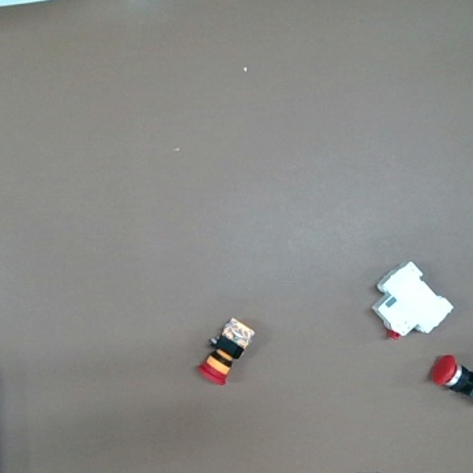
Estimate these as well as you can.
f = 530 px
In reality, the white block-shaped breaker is 8.3 cm wide.
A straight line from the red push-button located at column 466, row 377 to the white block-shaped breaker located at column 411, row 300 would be 11.0 cm long.
